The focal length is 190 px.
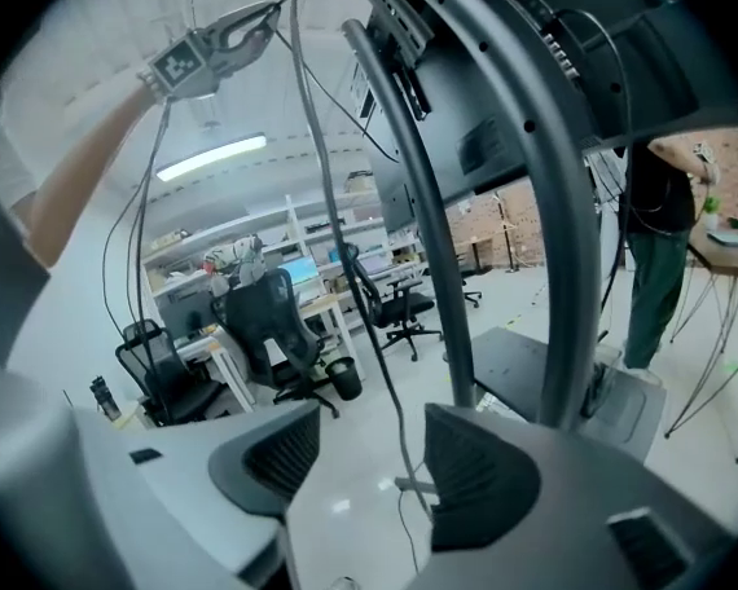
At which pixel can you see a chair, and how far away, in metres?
(271, 317), 1.110 metres

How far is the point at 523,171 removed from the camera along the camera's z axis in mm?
205

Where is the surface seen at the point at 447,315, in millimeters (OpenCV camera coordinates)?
(140, 35, 331)

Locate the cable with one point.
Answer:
(382,365)

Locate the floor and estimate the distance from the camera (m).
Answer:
[374, 428], 1.028 m

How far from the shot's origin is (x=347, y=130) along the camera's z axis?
2453mm

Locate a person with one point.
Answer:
(653,233)

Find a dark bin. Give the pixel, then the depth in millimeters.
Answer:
(345, 375), 1341 millimeters

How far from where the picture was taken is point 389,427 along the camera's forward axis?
1009 millimetres

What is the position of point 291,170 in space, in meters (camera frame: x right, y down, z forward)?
(-1.238, -2.015, 2.756)

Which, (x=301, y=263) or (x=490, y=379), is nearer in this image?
(x=490, y=379)

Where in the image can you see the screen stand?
[566,260]

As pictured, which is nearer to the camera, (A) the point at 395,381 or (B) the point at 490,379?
(B) the point at 490,379

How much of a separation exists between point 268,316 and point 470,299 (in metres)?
2.370

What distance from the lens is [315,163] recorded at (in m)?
2.864

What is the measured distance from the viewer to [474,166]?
0.261m

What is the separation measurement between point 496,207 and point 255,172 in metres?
4.305

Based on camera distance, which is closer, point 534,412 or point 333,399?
point 534,412

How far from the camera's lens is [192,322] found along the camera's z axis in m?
1.817

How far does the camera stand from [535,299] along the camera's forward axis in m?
1.933

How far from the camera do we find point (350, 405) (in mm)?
1295

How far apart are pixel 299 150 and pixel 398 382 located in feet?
11.121

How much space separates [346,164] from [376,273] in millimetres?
2189
